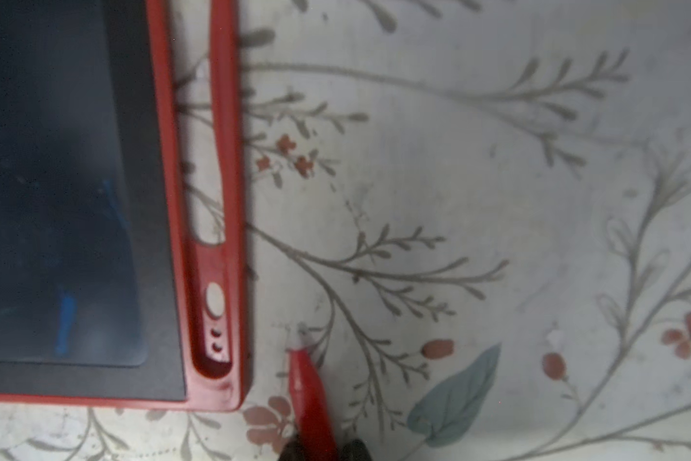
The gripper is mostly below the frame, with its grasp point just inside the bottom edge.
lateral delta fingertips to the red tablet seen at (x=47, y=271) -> 0.070 m left
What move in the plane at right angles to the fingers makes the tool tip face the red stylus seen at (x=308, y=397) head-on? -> 0.006 m left / 0.021 m up
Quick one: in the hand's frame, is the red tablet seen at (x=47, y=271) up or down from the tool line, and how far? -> 0.052 m up
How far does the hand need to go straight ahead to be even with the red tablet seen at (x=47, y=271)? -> 0.008 m
